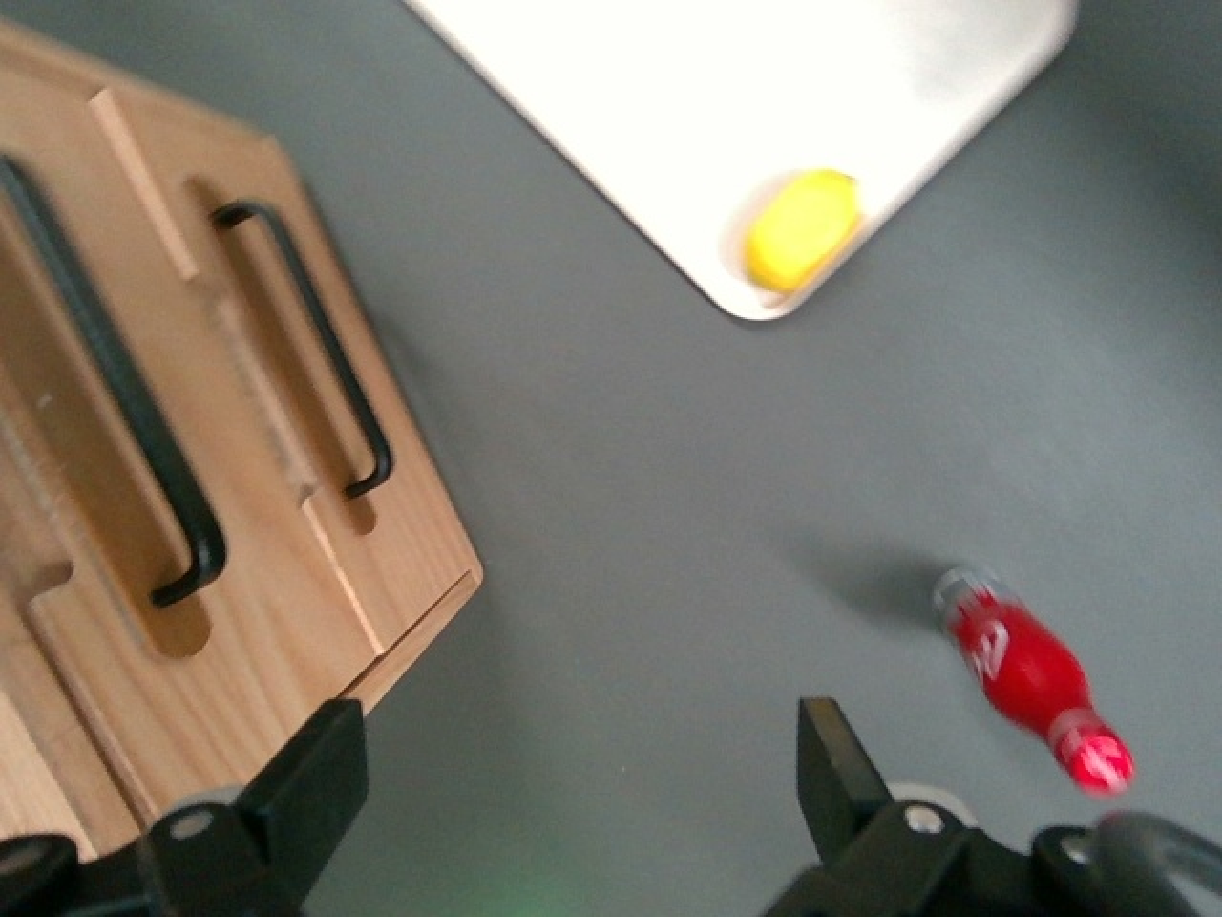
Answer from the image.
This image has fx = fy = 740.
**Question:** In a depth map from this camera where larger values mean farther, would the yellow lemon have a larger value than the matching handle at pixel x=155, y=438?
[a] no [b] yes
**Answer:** b

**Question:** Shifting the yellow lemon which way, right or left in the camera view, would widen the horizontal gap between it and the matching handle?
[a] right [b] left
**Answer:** a

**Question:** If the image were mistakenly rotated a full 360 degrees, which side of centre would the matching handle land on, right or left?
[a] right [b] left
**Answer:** b

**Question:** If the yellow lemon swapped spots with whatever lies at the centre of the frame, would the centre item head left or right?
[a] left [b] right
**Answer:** b

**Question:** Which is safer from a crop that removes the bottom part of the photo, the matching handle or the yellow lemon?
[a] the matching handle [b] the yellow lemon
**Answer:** b

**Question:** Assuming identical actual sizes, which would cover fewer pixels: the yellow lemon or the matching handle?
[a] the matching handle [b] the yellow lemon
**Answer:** b

